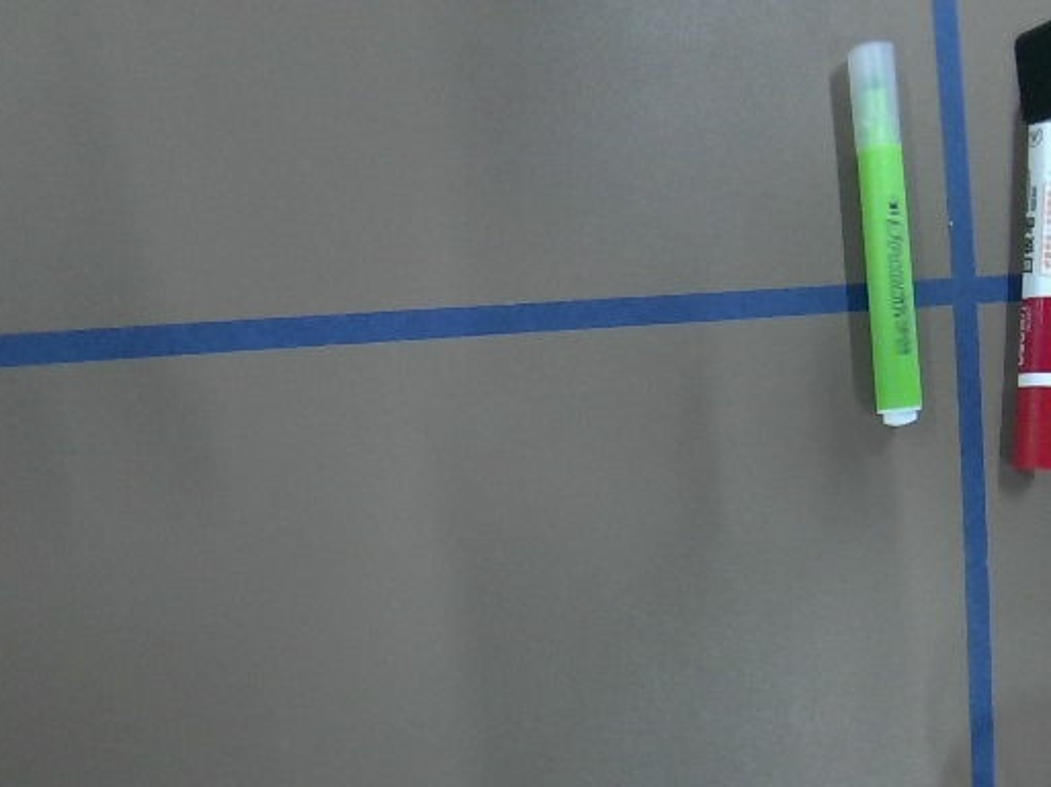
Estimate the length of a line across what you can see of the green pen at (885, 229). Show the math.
Physical span ≈ 13.6 cm
Edges: (870, 44), (902, 426)
Span in the image = √((902 - 870)² + (426 - 44)²) = 383 px
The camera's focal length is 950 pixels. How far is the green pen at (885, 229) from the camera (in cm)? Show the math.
Distance = focal length · physical span / span in the image = 950 · 13.6 / 383 = 33.7 cm
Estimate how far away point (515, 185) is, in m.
0.32
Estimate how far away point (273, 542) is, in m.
0.32
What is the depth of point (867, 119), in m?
0.34
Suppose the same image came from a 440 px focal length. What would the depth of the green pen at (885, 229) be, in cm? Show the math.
Distance = focal length · physical span / span in the image = 440 · 13.6 / 383 = 15.6 cm
